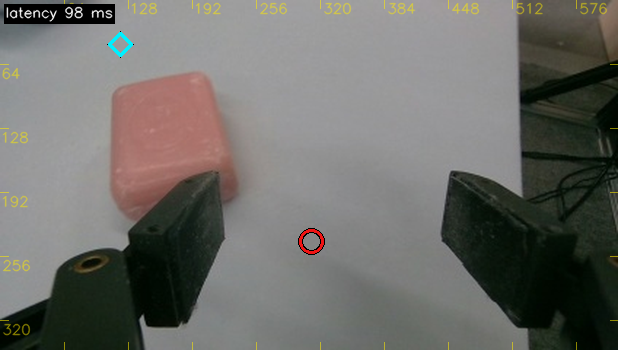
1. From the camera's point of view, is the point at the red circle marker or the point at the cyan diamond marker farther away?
the point at the cyan diamond marker
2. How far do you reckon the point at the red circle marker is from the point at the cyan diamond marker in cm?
approximately 21.9 cm
